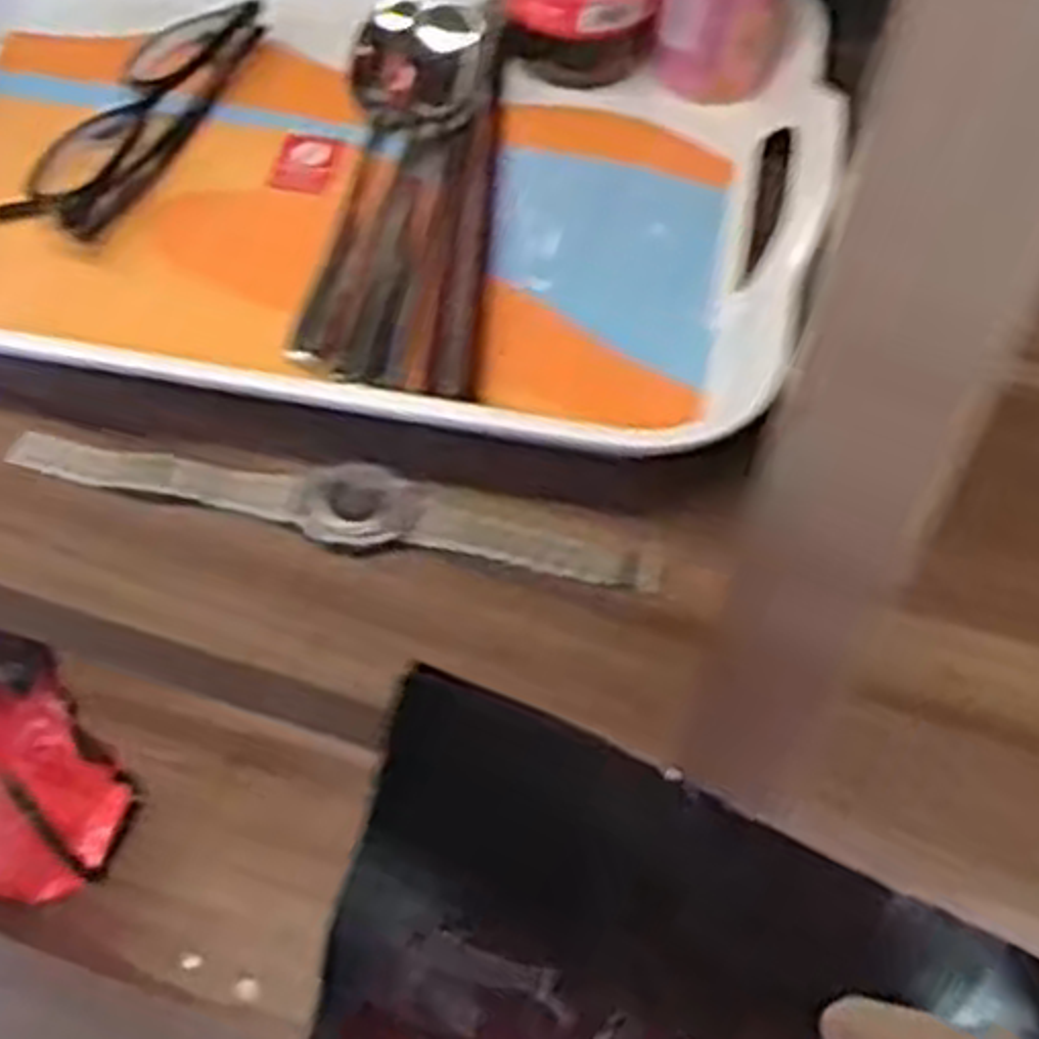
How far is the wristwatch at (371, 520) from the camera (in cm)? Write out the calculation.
Edge pixels: (4, 461), (658, 556)
Real size ≈ 21.4 cm
Size in pixels = √((658 - 4)² + (556 - 461)²) = 661 px
Focal length ≈ 1460 px
Depth = focal length · real size / size in pixels = 1460 · 21.4 / 661 = 47.3 cm
